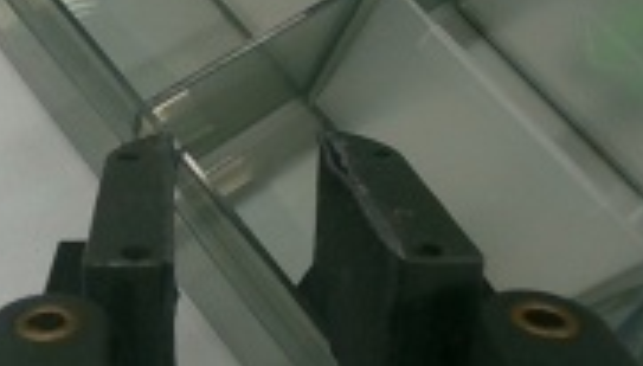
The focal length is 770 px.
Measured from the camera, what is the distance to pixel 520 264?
0.450ft

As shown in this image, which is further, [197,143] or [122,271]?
[197,143]

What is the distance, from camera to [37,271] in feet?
0.428

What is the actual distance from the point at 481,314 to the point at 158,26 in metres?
0.110

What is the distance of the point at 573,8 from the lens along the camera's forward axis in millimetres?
164

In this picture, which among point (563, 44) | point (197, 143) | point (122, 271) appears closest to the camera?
point (122, 271)

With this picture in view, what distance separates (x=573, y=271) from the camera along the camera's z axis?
0.133 meters

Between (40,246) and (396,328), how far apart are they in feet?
0.271

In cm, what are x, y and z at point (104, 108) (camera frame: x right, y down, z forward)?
(-3.2, -1.1, 11.1)

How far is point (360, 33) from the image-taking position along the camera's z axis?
13.7cm

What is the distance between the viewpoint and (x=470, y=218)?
0.452 ft

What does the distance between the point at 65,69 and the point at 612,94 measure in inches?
4.45

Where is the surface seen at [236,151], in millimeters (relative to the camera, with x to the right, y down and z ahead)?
(-17, -6, 151)

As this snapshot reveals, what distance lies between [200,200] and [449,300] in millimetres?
34

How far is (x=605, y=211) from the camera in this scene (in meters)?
0.119

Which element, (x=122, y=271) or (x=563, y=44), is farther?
(x=563, y=44)

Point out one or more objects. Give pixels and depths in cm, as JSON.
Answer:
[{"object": "tray", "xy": [239, 254], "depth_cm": 9.1}]

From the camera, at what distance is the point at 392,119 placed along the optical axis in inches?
5.69
